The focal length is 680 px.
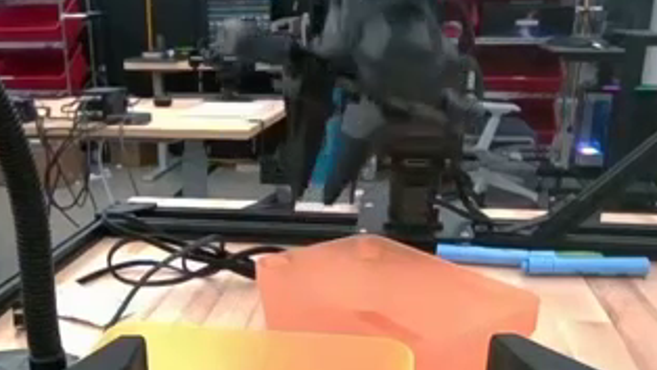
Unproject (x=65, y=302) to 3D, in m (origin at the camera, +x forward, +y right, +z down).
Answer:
(0.598, -0.242, 0.108)

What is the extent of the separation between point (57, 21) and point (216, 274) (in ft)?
15.087

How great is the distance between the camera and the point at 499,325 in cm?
44.0

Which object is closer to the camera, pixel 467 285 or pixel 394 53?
pixel 394 53

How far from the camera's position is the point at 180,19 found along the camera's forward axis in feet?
16.190

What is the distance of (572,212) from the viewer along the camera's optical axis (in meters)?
0.746

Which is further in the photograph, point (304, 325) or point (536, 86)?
point (536, 86)

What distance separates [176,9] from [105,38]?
0.570 metres

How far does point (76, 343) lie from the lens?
0.515 m

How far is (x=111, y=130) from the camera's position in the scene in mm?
2037

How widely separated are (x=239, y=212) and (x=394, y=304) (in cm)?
30.9

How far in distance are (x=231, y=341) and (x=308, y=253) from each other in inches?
6.73

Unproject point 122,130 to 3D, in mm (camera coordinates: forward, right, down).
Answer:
(2038, -629, -164)

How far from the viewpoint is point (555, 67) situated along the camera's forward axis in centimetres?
434.6

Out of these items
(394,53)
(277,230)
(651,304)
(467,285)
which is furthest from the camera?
(277,230)

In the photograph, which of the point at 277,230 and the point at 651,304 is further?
the point at 277,230

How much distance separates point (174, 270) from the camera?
2.224ft

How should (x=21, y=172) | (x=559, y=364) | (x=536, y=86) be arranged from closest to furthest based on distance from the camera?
(x=559, y=364)
(x=21, y=172)
(x=536, y=86)

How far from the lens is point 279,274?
21.27 inches

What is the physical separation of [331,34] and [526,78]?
4.116 m

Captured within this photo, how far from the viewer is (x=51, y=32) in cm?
478.6

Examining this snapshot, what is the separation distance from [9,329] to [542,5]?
15.150ft

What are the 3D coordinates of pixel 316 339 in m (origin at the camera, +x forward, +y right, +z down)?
(0.398, -0.007, 0.092)
